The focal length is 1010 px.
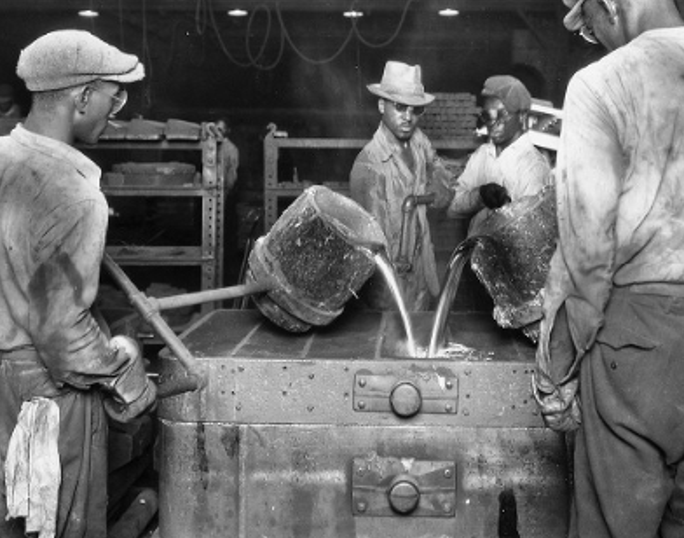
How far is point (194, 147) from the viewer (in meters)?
6.91

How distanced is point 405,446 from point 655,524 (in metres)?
1.09

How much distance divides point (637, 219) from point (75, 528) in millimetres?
1824

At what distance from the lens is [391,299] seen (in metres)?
5.28

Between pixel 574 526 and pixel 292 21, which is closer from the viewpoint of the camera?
pixel 574 526

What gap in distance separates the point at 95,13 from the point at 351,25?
3521 mm

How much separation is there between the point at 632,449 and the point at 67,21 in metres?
13.7

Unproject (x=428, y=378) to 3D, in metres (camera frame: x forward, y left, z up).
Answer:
(3.51, -0.30, -0.38)

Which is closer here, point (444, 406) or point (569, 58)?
point (444, 406)

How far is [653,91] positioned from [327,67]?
1185 centimetres

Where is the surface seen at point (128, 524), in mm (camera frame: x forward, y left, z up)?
(4045, 856, -1024)

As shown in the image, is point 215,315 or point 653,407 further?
point 215,315

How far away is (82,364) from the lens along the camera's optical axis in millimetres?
2876

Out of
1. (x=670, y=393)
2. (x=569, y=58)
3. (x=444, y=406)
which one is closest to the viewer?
(x=670, y=393)

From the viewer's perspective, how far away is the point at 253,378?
353 centimetres

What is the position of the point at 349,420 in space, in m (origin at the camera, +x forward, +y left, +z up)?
(3.53, -0.03, -0.53)

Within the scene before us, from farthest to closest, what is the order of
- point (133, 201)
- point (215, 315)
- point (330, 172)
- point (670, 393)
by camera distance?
1. point (330, 172)
2. point (133, 201)
3. point (215, 315)
4. point (670, 393)

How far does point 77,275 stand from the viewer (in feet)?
9.38

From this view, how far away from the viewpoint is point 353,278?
12.5 feet

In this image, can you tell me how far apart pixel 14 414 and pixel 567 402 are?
159 cm

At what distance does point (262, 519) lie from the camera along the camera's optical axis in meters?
3.57

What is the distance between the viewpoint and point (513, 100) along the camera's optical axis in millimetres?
5537

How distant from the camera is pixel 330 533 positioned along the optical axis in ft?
11.7
